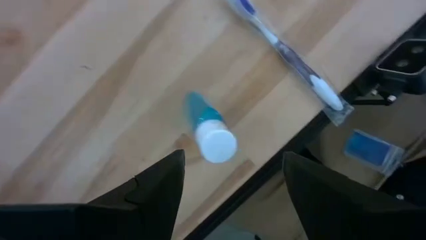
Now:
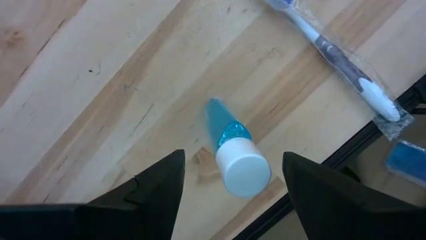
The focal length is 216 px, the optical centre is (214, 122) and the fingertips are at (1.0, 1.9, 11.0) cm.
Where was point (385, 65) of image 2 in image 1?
[330, 65]
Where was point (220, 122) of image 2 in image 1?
[199, 110]
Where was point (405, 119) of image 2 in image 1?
[347, 109]
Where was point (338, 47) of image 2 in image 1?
[293, 50]
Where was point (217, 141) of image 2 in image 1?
[195, 123]
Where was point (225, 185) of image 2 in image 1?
[203, 156]
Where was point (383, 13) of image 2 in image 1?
[327, 24]
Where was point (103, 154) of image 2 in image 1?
[95, 140]
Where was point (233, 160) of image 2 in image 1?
[206, 134]
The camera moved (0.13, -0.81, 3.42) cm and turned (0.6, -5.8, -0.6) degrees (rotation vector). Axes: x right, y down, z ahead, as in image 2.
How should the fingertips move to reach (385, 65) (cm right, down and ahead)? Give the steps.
Match in image 1: (330, 65)
Lens distortion: small
Without the rotation = (330, 65) rotated by (-0.6, 5.8, 0.6) degrees = (360, 65)
Disparity in x = 360 - 385 = -25 px
Pixels from centre = 360 - 214 = 146 px
Depth = (focal length * move right - pixels from centre * move ahead) / disparity = (216 * 0.13 - 146 * 3.42) / (-25) = (28.08 - 499.32) / (-25) = -471.24 / (-25) = 18.8 cm
Right of the camera ~ 15.1 cm
Down from the camera ~ -5.0 cm
From the fingertips = (right, down, depth) - fingertips = (15.1, -5.0, 18.8) - (1.0, 1.9, 11.0) = (14.1, -6.9, 7.8) cm
Would closing now pinch that exact spot? no
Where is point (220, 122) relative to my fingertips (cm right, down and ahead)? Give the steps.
Match in image 1: (199, 110)
Lens distortion: small, but the shift is too small to rely on once the turn is undone
Depth by eye ~ 13.7 cm
Right of the camera = (x - centre x) * depth / focal length = (220 - 214) * 13.7 / 216 = 0.4 cm
Down from the camera = (y - centre y) * depth / focal length = (122 - 122) * 13.7 / 216 = 0.0 cm
From the fingertips = (right, down, depth) - fingertips = (0.4, 0.0, 13.7) - (1.0, 1.9, 11.0) = (-0.6, -1.9, 2.7) cm
Would closing now pinch that exact spot? no
